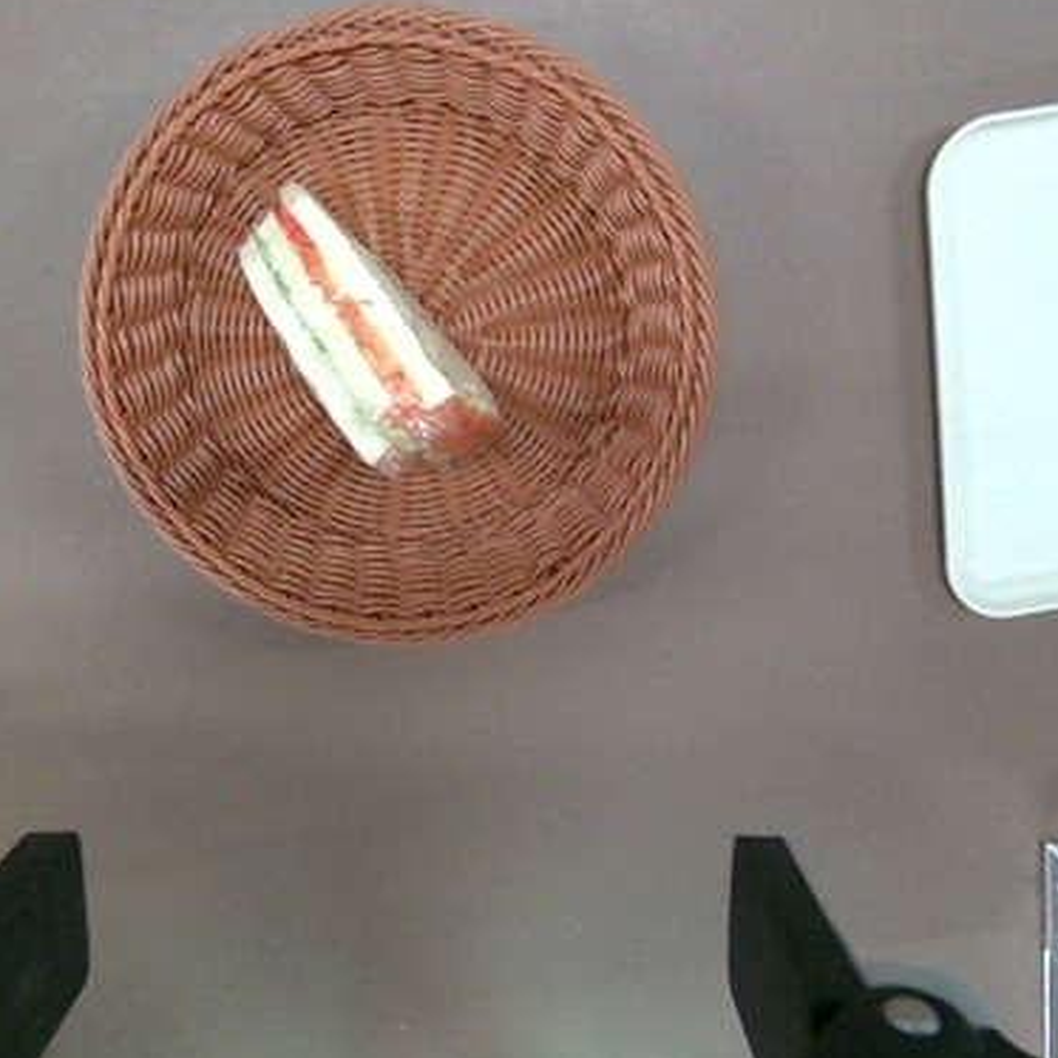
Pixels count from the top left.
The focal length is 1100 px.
how wide the basket is?
1) 29 cm 2) 44 cm
Answer: 1
